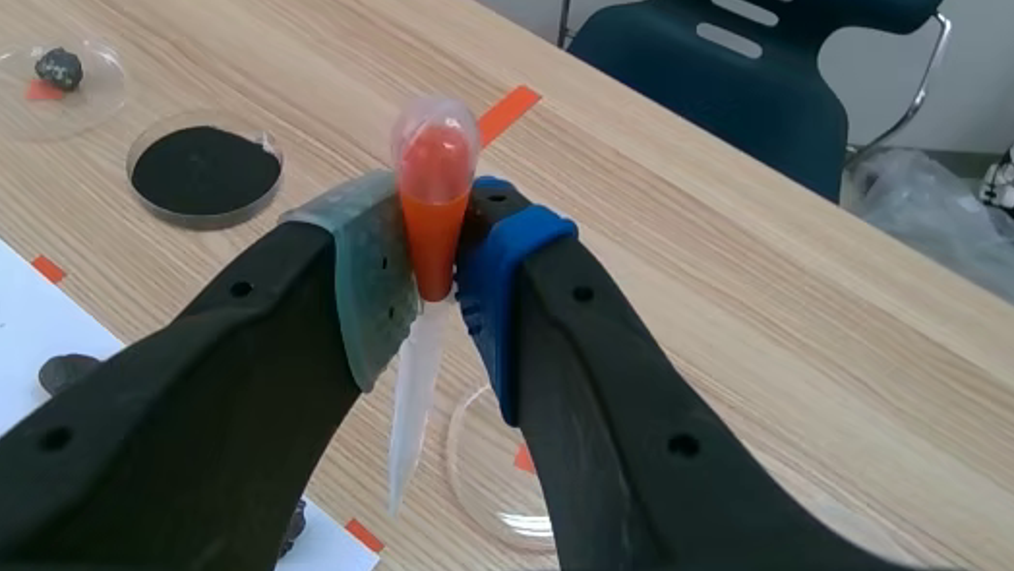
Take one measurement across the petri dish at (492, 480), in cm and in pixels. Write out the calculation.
True size ≈ 7.5 cm
Edges: (464, 399), (517, 547)
Size in pixels = √((517 − 464)² + (547 − 399)²) = 157 px
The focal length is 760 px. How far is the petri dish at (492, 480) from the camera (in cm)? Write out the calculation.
Distance = focal length × true size / size in pixels = 760 × 7.5 / 157 = 36.3 cm
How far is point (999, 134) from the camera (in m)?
1.617
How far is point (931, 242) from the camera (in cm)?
145.6
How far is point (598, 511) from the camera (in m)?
0.068
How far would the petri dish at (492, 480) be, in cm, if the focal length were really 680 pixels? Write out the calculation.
Distance = focal length × true size / size in pixels = 680 × 7.5 / 157 = 32.5 cm
